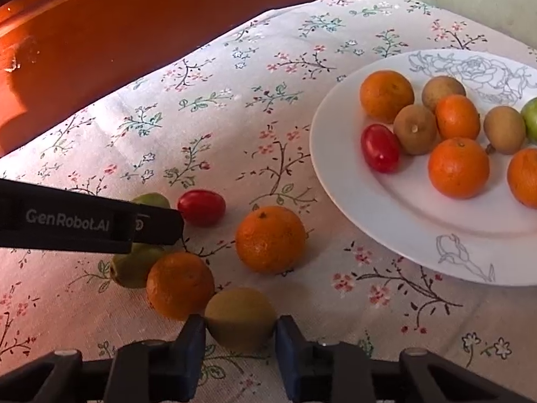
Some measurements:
To reach the brown kiwi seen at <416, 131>, which vertical direction in the picture must the plate seen at <488, 239> travel?
Up
which way does the brown kiwi move in the image to get to the red tomato seen at <203, 207>, up or down?
Down
With respect to the brown kiwi, is the red tomato seen at <203, 207> on the right or the left as seen in the photo?
Left
